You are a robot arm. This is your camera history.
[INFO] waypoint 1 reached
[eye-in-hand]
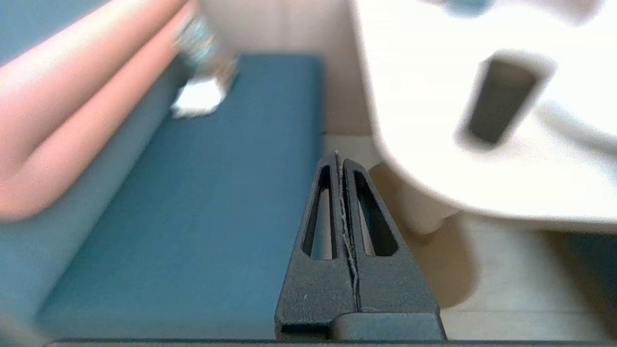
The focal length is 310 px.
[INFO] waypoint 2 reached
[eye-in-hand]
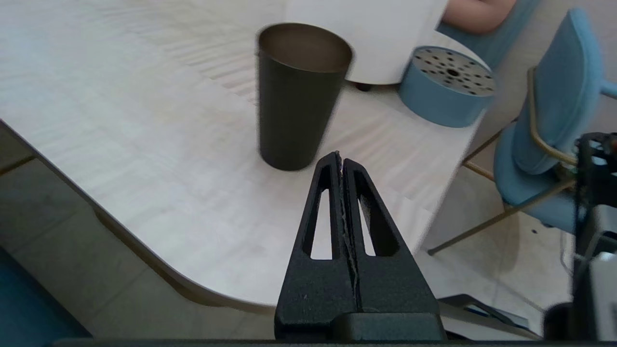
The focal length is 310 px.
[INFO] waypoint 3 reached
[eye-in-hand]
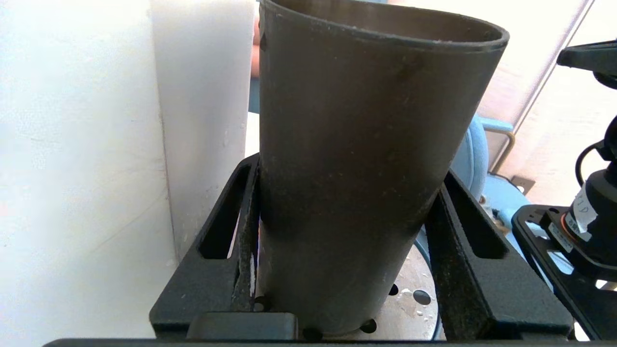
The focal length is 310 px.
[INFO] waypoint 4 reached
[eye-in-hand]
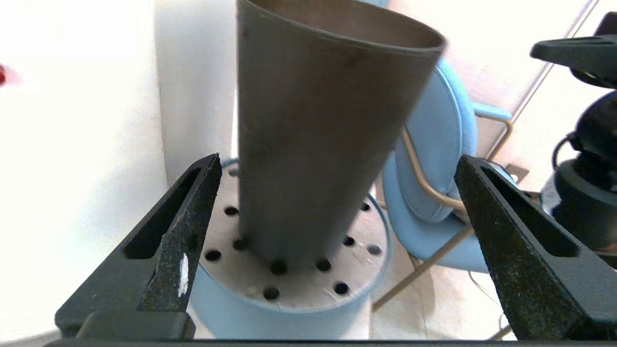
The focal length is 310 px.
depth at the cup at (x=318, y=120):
106 millimetres
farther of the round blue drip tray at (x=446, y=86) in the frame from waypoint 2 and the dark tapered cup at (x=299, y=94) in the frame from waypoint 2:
the round blue drip tray
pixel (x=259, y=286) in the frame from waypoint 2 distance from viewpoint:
236 millimetres
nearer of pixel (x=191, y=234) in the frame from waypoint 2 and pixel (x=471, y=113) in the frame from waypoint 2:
pixel (x=191, y=234) in the frame from waypoint 2
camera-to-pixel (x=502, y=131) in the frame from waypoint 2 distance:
1152 millimetres
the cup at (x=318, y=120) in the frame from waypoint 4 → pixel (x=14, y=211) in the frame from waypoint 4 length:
112 millimetres
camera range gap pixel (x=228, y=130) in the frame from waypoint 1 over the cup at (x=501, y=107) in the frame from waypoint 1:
568 millimetres
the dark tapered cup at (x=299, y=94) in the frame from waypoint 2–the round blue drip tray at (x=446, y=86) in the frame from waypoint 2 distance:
230 millimetres
